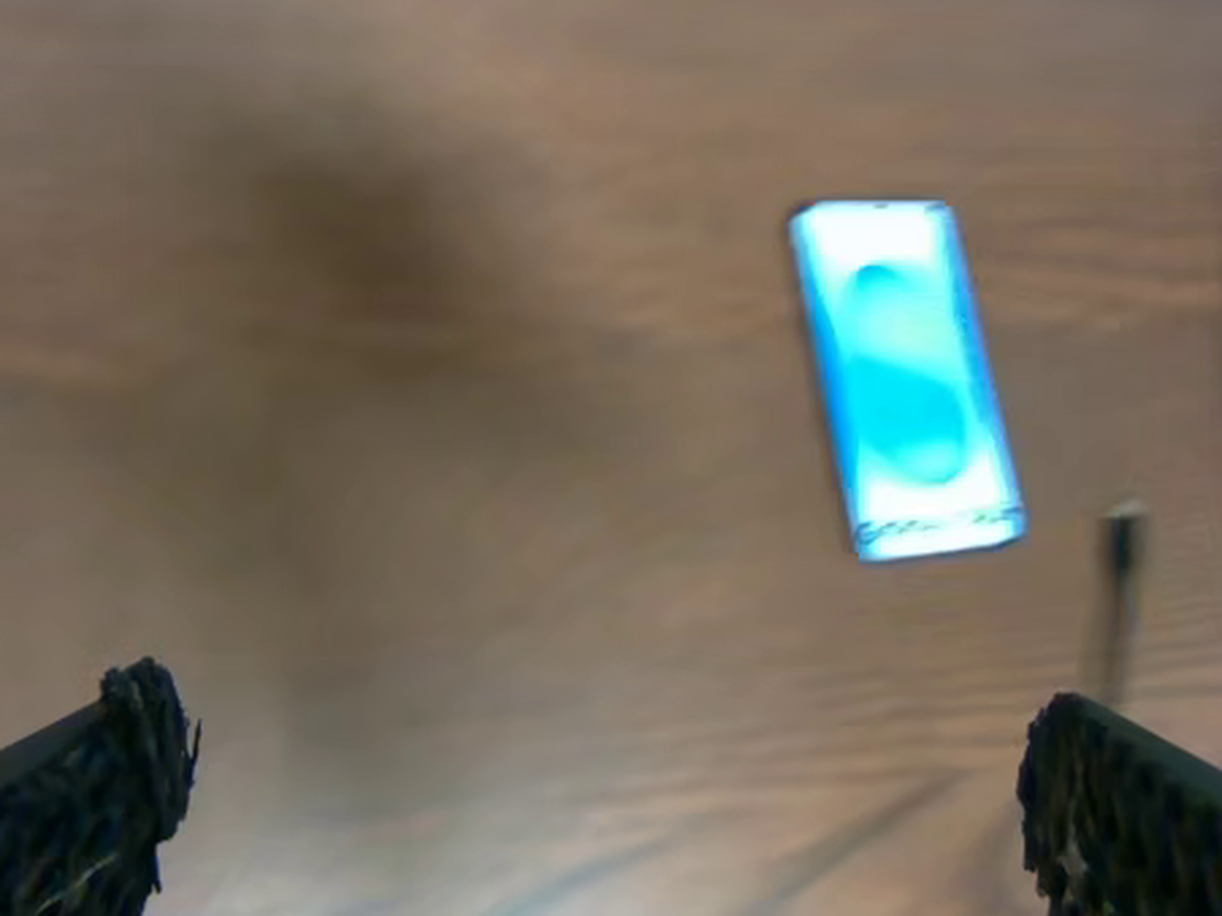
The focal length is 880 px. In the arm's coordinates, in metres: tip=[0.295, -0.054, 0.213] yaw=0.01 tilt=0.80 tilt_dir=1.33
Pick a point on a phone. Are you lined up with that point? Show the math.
Phone: at (903, 364)
Spot straight below the gripper: (438, 726)
Offset right in the image ~ 0.182 m
Offset up in the image ~ 0.147 m
Image right, in the arm's axes = (cos(yaw), sin(yaw)) = (cos(0.01), sin(0.01)) = (1.000, 0.010)
Image up, in the arm's axes = (-sin(yaw), cos(yaw)) = (-0.010, 1.000)
Move = offset right * image right + offset up * image up = 0.182 * (1.000, 0.010) + 0.147 * (-0.010, 1.000) = (0.181, 0.149) m
Goal = tip + move = (0.295, -0.054) + (0.181, 0.149) = (0.476, 0.095) m
Length of the move = sqrt(0.181**2 + 0.149**2) = 0.234 m
Lined up (within 0.02 m)? 0.234 >= 0.02, so no
